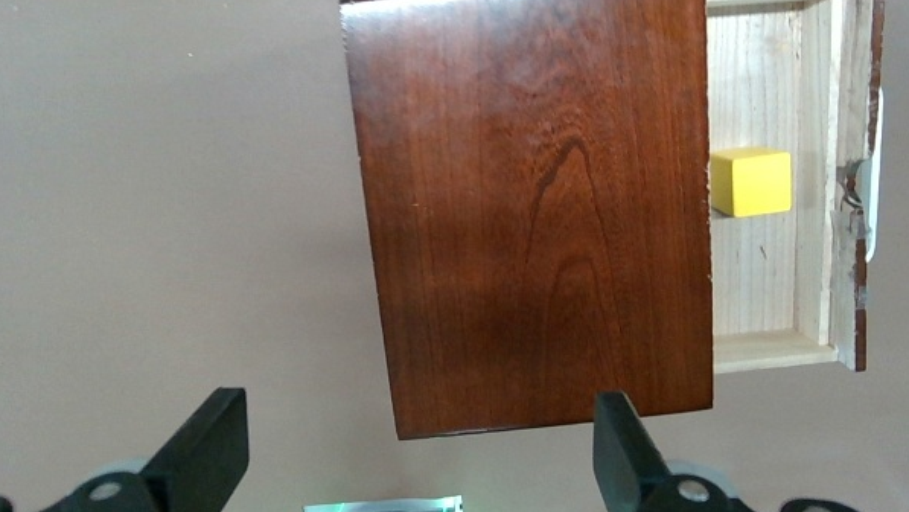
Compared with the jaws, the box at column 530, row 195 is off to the right.
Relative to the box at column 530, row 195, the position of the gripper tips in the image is lower.
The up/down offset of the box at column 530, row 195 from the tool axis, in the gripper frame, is 3 cm up.
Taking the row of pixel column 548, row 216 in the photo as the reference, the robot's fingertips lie below it.
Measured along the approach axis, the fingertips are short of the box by 28 cm.
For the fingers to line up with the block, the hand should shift 25 cm right.
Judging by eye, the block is 48 cm from the camera.
